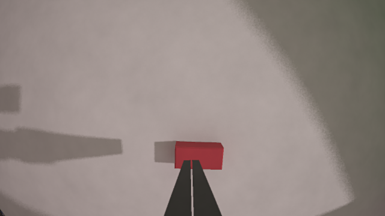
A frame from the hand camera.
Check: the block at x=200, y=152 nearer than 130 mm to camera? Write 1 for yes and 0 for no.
0
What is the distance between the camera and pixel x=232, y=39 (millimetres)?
206 mm.
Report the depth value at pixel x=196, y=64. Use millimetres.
208 mm.
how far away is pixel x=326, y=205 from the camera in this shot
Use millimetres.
232 mm.
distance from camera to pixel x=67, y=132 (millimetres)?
213 mm.
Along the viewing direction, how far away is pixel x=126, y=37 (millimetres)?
203 mm.
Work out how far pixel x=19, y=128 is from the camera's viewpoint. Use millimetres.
211 mm.
